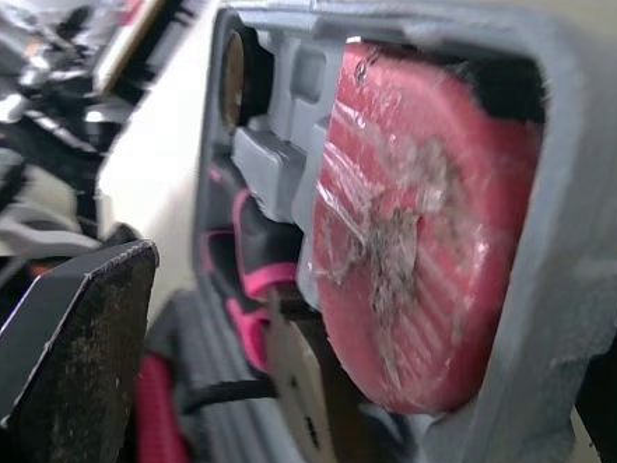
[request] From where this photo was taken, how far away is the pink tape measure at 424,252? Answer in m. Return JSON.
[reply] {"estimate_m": 0.078}
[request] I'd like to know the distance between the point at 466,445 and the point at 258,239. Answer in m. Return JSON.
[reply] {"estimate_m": 0.103}
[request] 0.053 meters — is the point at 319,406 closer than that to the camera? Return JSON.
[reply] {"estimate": false}
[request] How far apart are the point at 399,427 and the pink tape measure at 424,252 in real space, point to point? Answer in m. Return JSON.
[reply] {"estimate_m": 0.051}
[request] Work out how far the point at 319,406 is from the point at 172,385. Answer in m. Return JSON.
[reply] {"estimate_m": 0.133}
